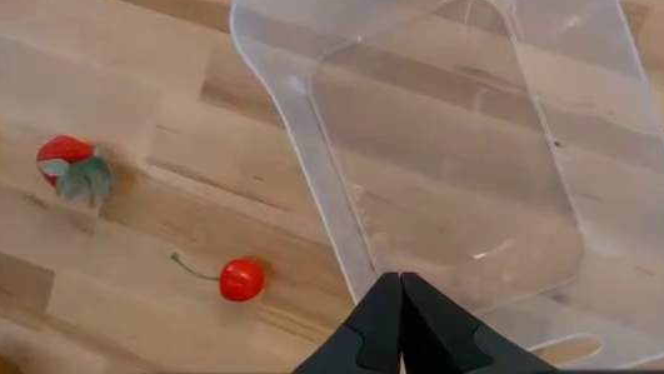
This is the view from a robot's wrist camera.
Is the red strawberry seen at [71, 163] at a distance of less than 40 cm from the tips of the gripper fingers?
yes

